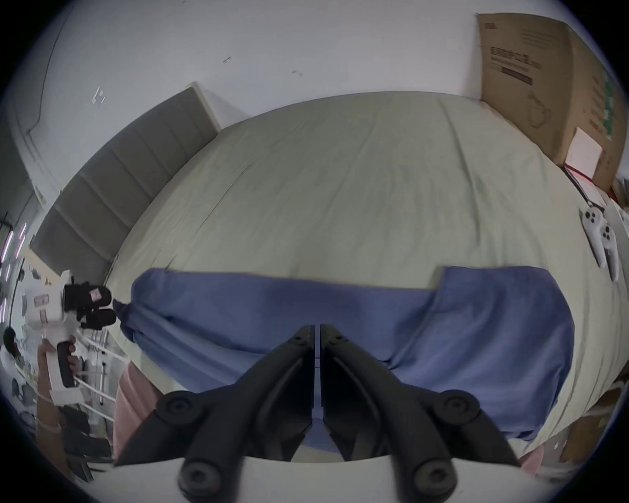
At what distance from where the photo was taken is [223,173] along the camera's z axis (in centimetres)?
48.8

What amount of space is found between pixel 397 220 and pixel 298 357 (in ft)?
0.746

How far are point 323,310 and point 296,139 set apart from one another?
0.472 metres

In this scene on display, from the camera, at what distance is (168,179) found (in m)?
0.695

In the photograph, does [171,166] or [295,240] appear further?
[171,166]

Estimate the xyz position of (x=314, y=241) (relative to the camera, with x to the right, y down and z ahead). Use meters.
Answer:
(0.000, -0.013, 0.264)

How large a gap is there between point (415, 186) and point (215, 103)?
1.211 m

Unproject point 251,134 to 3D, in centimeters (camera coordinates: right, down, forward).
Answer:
(-24.6, -45.8, 64.8)

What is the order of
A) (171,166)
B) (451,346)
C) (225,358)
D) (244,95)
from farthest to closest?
1. (244,95)
2. (171,166)
3. (225,358)
4. (451,346)

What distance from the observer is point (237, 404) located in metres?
0.044

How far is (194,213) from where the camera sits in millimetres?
407

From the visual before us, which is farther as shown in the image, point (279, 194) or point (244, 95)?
point (244, 95)

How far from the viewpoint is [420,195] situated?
0.261 m

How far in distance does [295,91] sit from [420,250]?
100.8 cm

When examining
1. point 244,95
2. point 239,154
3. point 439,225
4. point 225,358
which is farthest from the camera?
point 244,95

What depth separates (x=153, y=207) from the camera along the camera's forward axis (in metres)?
0.564

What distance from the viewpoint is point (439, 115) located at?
1.372 ft

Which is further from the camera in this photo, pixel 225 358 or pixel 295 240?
pixel 295 240

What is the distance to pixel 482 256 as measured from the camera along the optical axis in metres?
0.183

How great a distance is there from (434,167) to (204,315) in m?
0.446

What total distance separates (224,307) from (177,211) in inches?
15.05

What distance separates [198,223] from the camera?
374 millimetres

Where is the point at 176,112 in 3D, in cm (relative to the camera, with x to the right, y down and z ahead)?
(-69.7, -69.0, 64.3)
